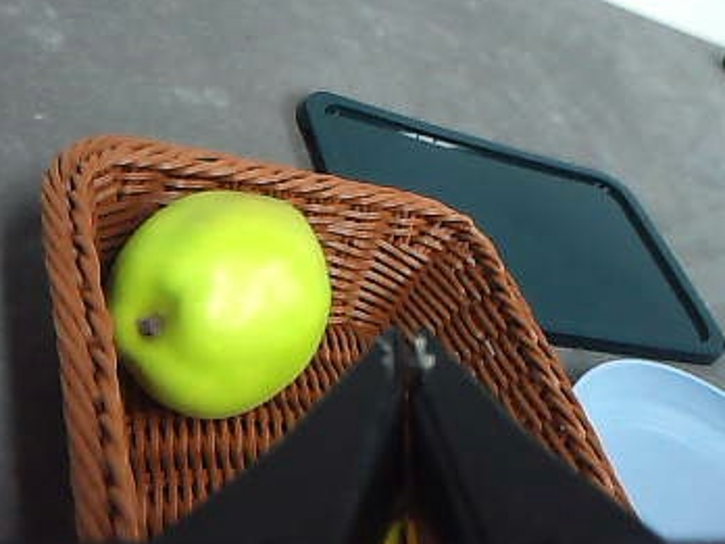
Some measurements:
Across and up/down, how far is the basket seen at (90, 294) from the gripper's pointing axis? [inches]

3.6 inches left, 2.3 inches down

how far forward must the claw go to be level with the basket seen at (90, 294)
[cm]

About 13.0 centimeters

